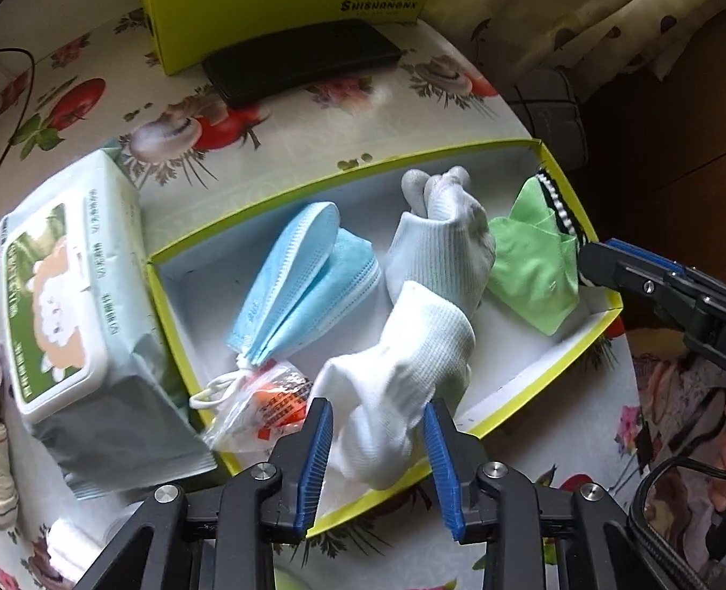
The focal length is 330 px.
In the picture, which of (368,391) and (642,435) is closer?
(368,391)

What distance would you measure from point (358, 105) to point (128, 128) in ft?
0.588

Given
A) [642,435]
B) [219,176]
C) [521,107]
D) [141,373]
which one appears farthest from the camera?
[521,107]

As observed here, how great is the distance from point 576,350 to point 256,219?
211 millimetres

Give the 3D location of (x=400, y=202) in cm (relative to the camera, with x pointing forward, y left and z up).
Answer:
(20.3, -2.4, 5.9)

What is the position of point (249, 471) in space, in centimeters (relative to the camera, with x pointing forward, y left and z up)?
(7.4, 3.1, -4.6)

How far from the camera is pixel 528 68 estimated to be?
1.042 ft

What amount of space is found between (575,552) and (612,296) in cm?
22.6

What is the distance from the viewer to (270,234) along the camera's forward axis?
17.2 centimetres

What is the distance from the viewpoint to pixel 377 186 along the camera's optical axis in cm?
18.8

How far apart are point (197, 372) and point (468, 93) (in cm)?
31.1

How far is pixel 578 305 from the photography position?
22.5 centimetres

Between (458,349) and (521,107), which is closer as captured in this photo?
(458,349)

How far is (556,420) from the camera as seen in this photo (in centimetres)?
20.2

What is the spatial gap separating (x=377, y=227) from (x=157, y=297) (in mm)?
128

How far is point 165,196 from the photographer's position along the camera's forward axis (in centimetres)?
17.5

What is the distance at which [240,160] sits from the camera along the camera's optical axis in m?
0.192

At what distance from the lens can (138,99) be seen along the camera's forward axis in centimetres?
18.6

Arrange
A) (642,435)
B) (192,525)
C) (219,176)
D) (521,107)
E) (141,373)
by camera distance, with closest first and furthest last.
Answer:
(192,525)
(141,373)
(219,176)
(642,435)
(521,107)

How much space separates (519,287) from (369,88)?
19.3 centimetres

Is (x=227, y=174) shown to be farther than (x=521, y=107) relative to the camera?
No

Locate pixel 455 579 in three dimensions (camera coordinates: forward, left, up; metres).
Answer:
(0.157, -0.063, -0.195)

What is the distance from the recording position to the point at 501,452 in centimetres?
18.6
